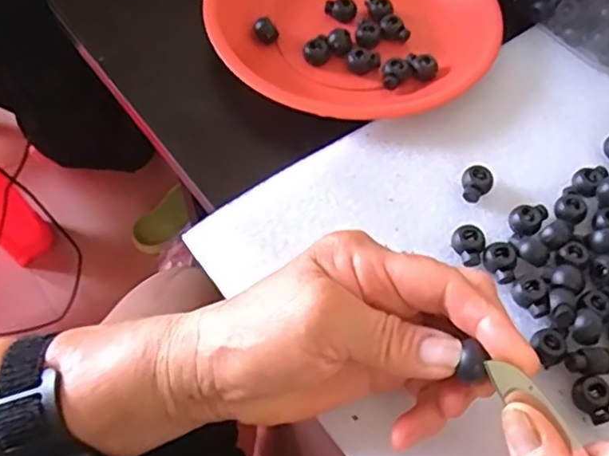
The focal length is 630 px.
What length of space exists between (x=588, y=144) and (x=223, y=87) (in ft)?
1.187

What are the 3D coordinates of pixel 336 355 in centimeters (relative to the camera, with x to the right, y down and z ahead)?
(1.3, 5.1, 25.4)

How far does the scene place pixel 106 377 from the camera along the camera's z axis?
0.286m

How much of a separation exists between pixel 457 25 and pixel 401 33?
0.039 meters

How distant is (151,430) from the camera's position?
0.296 m

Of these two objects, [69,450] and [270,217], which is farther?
[270,217]

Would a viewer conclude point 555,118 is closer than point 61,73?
Yes

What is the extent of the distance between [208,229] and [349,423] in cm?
12.7

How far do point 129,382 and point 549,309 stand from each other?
20.2cm

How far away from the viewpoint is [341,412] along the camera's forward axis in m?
0.300

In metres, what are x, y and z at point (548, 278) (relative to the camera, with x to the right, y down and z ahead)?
(0.128, 0.027, 0.321)

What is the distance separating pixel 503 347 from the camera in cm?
24.4

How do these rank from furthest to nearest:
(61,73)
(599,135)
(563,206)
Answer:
(61,73) > (599,135) > (563,206)

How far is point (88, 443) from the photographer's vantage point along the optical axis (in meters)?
0.294

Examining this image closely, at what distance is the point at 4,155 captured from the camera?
1.334 metres

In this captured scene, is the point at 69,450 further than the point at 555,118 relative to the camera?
No

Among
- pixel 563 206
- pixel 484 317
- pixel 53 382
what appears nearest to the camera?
pixel 484 317

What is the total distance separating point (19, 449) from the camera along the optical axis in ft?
0.937

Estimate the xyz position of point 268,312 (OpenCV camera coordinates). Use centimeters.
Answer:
(-1.4, 3.5, 26.3)

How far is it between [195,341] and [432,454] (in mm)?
118

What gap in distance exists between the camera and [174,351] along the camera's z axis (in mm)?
278

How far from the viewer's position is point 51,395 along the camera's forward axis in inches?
11.31

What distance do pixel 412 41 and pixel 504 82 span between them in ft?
0.243
